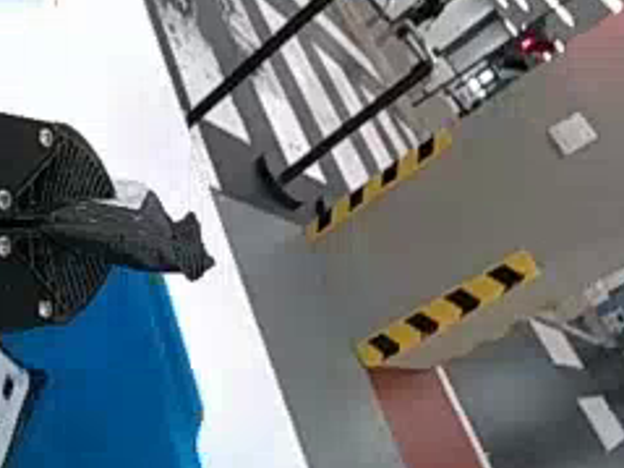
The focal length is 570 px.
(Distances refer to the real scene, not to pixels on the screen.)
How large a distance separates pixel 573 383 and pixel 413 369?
14.127 ft

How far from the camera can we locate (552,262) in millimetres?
2121

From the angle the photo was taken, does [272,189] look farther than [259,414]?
Yes

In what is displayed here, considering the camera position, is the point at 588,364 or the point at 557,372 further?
the point at 588,364

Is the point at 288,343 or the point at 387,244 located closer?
the point at 288,343

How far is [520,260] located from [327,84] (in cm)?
317.3

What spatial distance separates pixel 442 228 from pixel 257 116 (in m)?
1.315

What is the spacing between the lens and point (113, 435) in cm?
25.6

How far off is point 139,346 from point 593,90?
2.248m

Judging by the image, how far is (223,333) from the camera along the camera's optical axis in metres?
0.434

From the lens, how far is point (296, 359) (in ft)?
6.607

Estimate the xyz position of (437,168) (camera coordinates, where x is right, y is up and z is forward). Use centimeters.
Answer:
(52.4, 27.6, 240.1)

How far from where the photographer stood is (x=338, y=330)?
2398mm

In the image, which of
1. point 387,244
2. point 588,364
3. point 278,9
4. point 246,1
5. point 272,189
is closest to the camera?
point 387,244

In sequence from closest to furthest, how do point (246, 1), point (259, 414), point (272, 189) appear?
1. point (259, 414)
2. point (272, 189)
3. point (246, 1)

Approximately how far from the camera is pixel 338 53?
20.695 feet

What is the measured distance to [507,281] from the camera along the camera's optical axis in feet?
7.076

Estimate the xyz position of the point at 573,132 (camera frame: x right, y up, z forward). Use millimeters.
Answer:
(967, 379, 2121)

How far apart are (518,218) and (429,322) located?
21.17 inches

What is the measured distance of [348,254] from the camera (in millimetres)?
2540

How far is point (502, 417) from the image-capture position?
11.942 ft

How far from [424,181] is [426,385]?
117.1 cm

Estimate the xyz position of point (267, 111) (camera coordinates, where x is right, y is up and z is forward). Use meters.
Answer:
(-0.263, 0.719, 3.297)
